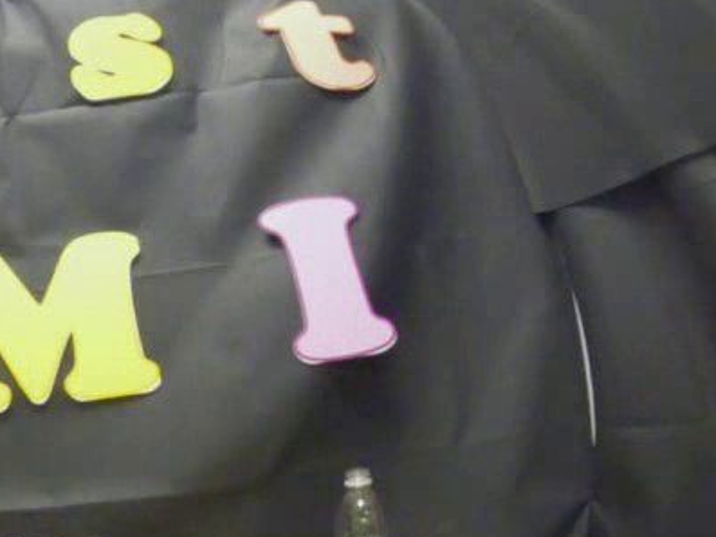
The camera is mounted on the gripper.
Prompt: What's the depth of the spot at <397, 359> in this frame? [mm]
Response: 907 millimeters.

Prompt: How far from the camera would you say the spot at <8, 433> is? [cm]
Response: 72 centimeters.

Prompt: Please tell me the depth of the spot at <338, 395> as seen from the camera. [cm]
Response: 86 centimeters.

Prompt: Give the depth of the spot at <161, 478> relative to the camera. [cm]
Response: 75 centimeters.

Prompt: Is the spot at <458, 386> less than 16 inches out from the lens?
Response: No.

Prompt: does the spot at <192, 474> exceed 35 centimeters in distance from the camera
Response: Yes.

